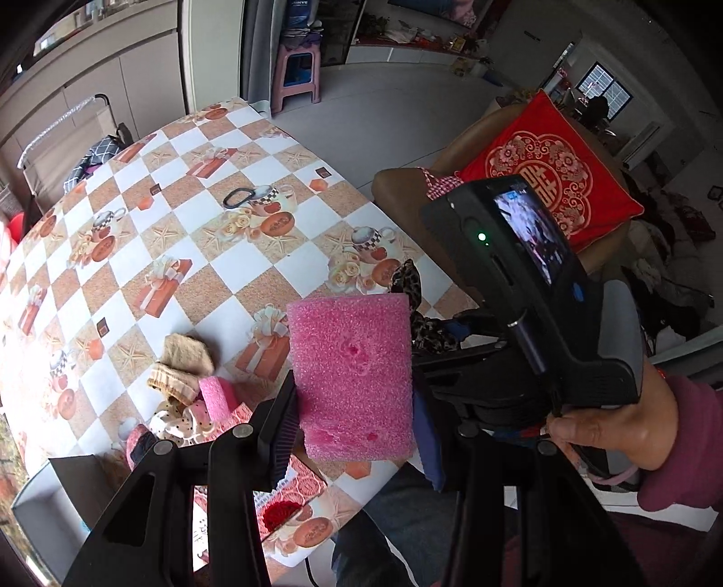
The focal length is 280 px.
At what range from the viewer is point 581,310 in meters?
0.086

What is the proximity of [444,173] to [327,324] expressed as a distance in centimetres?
76.2

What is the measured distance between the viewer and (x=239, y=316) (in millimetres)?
325

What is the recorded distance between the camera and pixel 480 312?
0.624 ft

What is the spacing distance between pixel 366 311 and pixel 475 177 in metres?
0.754

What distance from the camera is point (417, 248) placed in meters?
0.425

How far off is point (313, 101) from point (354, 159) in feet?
2.032

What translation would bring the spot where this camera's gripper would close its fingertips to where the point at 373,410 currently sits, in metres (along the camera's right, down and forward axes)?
(0.008, 0.005, -0.027)

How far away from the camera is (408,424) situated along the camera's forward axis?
104mm

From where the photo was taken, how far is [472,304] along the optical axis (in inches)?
16.18

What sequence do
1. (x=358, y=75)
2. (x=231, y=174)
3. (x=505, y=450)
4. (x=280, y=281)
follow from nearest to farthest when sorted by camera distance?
(x=505, y=450) → (x=280, y=281) → (x=231, y=174) → (x=358, y=75)

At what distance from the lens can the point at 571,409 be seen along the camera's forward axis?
8.4 cm

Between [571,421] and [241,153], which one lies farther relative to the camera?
[241,153]

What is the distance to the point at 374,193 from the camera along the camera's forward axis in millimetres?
665

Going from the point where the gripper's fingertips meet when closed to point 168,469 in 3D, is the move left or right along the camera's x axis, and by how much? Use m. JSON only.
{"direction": "left", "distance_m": 0.052}

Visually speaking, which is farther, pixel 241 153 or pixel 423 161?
pixel 423 161

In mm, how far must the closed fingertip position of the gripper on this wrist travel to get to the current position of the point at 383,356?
35

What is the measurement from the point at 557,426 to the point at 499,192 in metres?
0.105

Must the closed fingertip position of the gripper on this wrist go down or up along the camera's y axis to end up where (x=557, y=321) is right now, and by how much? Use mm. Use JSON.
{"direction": "up", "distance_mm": 30}

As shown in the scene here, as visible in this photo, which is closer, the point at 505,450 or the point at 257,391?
the point at 505,450

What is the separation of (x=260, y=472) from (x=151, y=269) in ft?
1.219

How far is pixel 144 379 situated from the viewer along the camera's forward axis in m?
0.264

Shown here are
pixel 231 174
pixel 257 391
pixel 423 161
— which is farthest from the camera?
pixel 423 161

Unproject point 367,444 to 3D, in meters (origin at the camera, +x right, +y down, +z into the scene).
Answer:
(0.005, 0.056, 0.105)

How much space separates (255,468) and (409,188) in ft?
2.244

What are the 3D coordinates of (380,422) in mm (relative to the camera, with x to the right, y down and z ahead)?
(10, 46, 104)

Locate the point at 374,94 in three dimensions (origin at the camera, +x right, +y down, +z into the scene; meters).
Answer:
(0.147, -1.594, 1.612)
